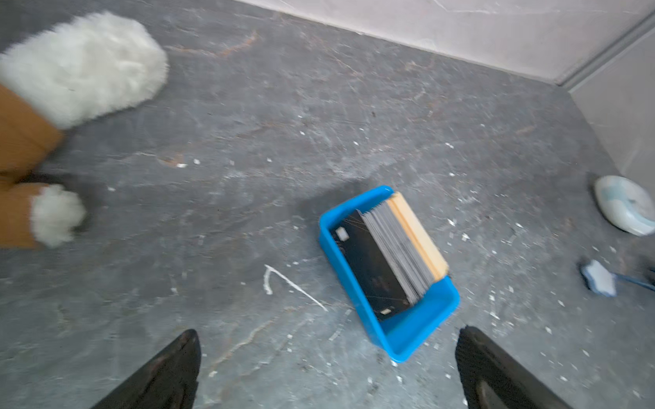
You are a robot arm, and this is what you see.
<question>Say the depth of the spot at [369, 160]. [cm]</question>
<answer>34.3 cm</answer>
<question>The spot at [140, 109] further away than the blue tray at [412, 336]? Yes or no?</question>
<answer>Yes</answer>
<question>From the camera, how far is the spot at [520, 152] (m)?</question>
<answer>0.464 m</answer>
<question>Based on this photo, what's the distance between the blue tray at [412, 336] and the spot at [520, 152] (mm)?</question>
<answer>409 mm</answer>
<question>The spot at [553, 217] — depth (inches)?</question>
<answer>16.5 in</answer>
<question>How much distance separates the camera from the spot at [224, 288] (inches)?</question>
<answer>9.2 in</answer>
